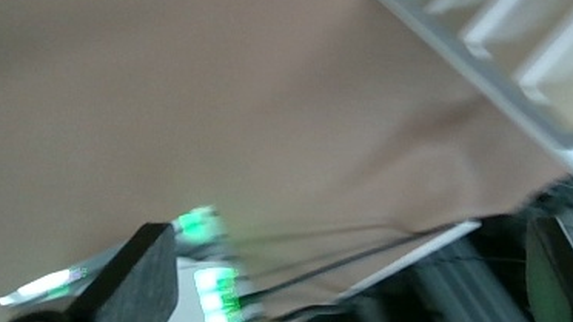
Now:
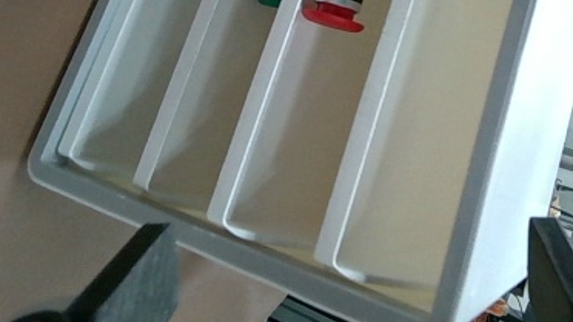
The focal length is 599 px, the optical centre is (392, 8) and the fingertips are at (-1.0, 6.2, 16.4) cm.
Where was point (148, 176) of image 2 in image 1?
[433, 9]
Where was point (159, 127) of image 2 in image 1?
out of view
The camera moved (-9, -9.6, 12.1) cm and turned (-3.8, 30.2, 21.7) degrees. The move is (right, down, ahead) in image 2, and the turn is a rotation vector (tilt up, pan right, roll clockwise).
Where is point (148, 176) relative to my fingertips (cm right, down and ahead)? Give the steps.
In image 1: (433, 9)
Lens distortion: small
With the camera's turn undone = (433, 9) rotated by (3.8, -30.2, -21.7) degrees = (93, 15)
Disparity in y = 15 − 176 = -161 px
Pixels from centre = 15 − 8 = 7 px
Depth = (focal length × move down − pixels from centre × move ahead) / disparity = (599 × (-9.6) − 7 × 12.1) / (-161) = (-5750.4 − 84.7) / (-161) = -5835.1 / (-161) = 36.2 cm
Right of the camera ≈ -14.9 cm
Down from the camera ≈ 10.2 cm
From the fingertips = (right, down, depth) − fingertips = (-14.9, 10.2, 36.2) − (-1.0, 6.2, 16.4) = (-13.9, 4.0, 19.8) cm
If I closed now, would that point be between the fingertips? no
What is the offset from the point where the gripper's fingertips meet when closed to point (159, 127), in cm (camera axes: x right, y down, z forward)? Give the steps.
In image 1: out of view, so can't triangulate
Depth ≈ 36.3 cm
Right of the camera = (x − centre x) × depth / focal length = (159 − 392) × 36.3 / 599 = -14.1 cm
Down from the camera = (y − centre y) × depth / focal length = (127 − 8) × 36.3 / 599 = 7.2 cm
From the fingertips = (right, down, depth) − fingertips = (-14.1, 7.2, 36.3) − (-1.0, 6.2, 16.4) = (-13.1, 1.0, 19.9) cm
If I closed now, would that point be between the fingertips? no
